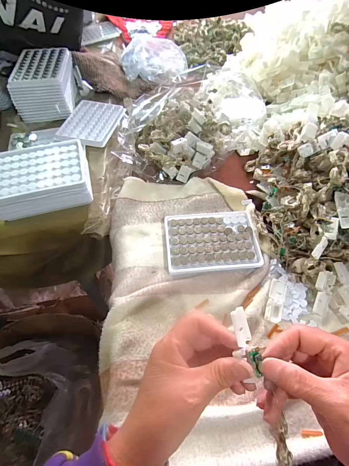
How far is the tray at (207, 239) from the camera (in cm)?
39.5
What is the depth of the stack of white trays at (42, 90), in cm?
51.8
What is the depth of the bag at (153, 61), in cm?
62.8
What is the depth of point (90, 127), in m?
0.49
